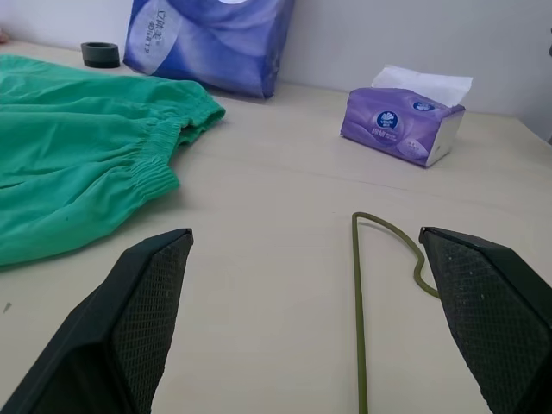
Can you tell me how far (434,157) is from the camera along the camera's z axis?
0.397m

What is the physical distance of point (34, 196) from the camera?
0.229 metres

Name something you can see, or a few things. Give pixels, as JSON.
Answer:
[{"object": "wire", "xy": [359, 304]}]

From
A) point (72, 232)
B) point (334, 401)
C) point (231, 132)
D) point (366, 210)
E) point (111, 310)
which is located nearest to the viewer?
point (111, 310)

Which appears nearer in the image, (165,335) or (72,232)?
(165,335)

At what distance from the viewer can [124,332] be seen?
0.199 ft

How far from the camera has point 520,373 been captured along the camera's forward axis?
63 millimetres

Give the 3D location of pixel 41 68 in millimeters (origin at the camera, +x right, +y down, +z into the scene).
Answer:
(-314, -189, 456)

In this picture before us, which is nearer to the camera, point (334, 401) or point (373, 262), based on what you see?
point (334, 401)

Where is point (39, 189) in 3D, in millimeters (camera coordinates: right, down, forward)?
(-162, -13, 233)

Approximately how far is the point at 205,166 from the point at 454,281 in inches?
10.40

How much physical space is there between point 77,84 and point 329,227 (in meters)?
0.347

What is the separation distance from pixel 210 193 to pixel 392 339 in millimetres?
169

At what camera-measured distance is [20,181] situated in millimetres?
252

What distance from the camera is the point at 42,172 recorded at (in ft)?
0.870

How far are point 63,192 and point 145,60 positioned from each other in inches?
14.92

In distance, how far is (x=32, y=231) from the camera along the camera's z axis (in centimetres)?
19.4

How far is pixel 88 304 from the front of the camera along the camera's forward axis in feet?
0.205
